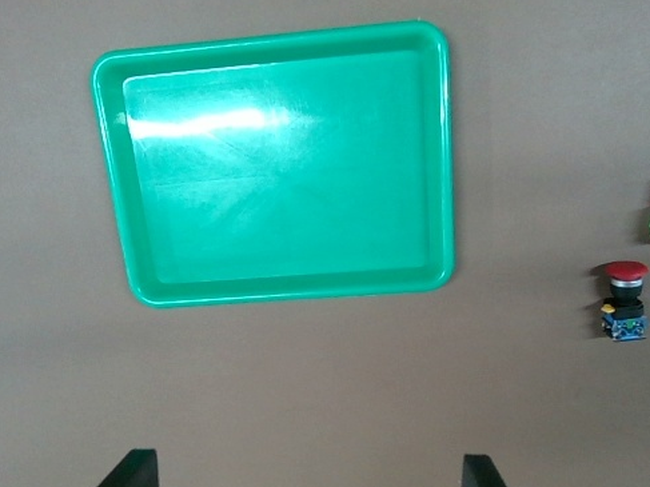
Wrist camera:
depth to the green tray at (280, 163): 0.523 metres
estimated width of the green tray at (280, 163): 0.336 metres
